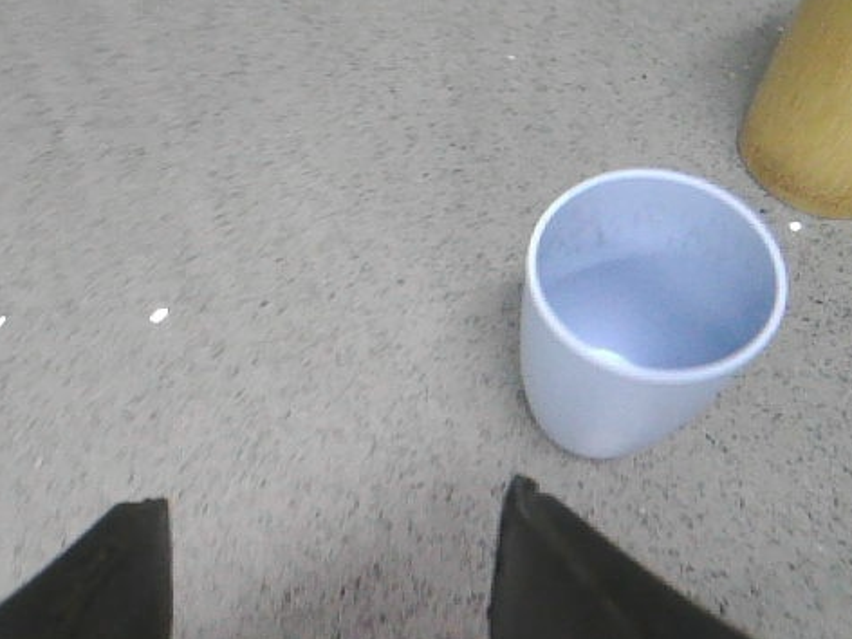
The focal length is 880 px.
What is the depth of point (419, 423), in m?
0.373
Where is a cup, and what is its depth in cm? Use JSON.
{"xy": [657, 278], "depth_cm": 32.6}
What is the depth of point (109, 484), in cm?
37.1
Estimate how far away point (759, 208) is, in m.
0.408
